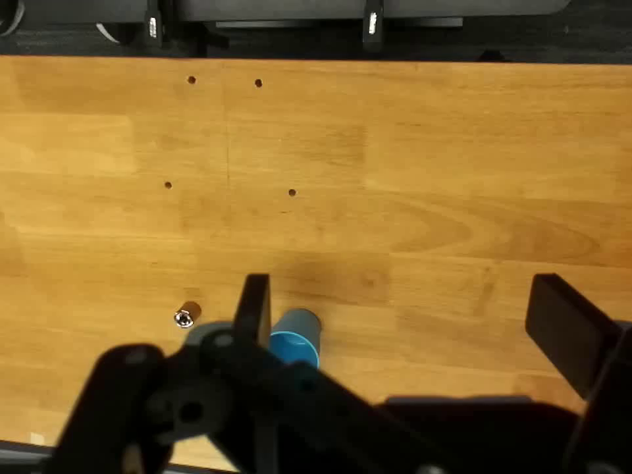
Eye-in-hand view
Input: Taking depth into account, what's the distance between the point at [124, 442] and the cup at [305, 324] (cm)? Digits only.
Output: 52.2
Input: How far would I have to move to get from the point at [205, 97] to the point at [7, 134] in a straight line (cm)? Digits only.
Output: 28.0
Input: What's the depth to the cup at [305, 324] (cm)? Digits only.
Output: 59.9
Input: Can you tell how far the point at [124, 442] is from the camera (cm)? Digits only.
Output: 8.2
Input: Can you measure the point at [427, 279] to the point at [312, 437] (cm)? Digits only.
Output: 53.3
